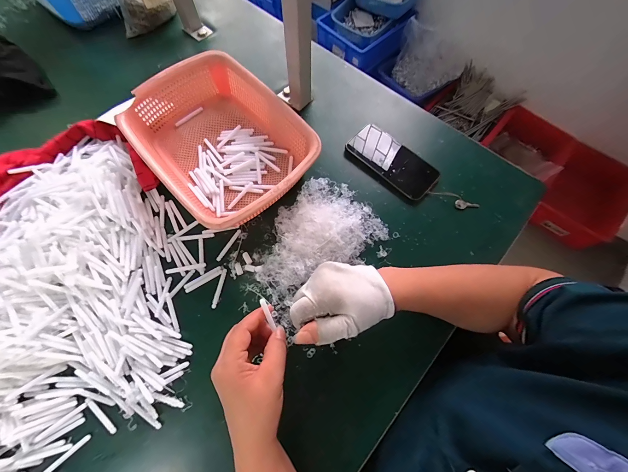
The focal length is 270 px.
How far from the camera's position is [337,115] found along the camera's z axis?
19.82 inches

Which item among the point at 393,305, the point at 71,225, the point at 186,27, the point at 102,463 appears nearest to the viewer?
the point at 393,305

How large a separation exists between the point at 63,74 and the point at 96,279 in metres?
0.460

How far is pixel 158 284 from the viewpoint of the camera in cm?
39.6

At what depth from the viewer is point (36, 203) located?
409 mm

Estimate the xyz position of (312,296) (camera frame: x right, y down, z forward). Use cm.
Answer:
(-0.1, 6.5, 28.3)

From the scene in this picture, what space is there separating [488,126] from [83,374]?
1.476m

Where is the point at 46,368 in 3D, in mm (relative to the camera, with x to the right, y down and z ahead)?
(-355, 175, 352)

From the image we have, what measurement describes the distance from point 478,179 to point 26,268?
695mm

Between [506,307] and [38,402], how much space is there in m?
0.595

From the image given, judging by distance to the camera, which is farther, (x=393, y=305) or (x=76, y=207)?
(x=76, y=207)

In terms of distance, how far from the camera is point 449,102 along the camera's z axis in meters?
1.165

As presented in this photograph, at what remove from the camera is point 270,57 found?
554 mm

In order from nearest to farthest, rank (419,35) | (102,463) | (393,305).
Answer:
(393,305) < (102,463) < (419,35)

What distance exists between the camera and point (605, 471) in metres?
0.142

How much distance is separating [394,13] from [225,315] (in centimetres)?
136.4

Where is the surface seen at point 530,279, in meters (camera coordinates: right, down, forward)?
(0.267, 0.054, 0.327)

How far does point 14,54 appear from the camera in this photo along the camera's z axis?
1.673 ft

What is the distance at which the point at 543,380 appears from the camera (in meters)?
0.228

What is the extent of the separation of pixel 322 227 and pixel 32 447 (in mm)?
454

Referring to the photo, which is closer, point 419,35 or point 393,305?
point 393,305

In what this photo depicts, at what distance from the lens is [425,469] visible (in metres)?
0.237

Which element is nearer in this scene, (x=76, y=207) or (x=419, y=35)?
(x=76, y=207)
